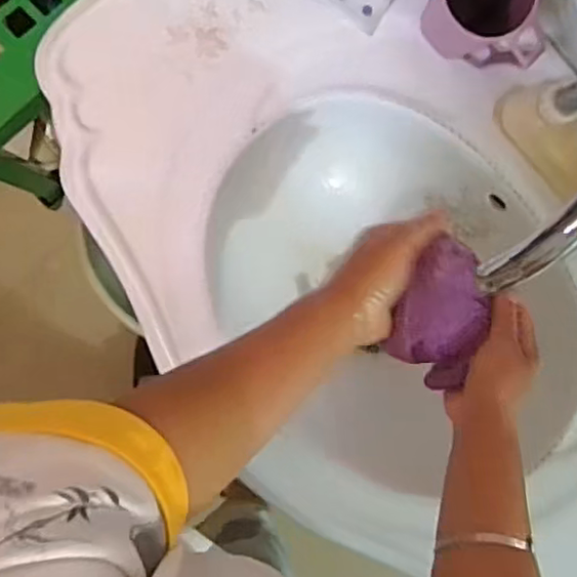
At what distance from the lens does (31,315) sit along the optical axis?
130.4 cm

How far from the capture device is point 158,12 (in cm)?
57.1

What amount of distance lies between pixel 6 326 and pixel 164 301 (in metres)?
0.844

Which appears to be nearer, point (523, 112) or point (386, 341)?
point (386, 341)

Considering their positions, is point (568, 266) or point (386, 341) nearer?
point (386, 341)

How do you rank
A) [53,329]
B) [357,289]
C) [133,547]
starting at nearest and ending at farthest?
[133,547] → [357,289] → [53,329]

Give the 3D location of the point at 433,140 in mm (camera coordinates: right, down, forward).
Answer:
(138, -141, 601)

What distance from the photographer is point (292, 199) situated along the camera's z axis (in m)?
0.645

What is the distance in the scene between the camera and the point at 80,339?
128.9cm

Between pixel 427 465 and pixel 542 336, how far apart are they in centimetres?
17.2

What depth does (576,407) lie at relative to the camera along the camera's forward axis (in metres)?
0.609

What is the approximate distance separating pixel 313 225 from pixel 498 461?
304 mm

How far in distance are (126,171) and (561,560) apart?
0.547m

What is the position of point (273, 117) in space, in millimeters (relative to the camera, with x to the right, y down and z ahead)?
(-13, -159, 595)

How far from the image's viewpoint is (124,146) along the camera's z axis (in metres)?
0.583

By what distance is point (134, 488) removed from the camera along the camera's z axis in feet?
1.081

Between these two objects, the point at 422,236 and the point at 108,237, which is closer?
the point at 422,236

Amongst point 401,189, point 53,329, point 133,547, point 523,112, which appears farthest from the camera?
point 53,329

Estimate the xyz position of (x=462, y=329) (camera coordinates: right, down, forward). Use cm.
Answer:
(13.6, 3.2, 49.4)

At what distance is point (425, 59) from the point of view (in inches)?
23.56

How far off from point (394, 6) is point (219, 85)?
17.9cm

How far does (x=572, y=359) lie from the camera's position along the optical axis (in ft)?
1.999

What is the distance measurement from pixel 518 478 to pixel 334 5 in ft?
1.422
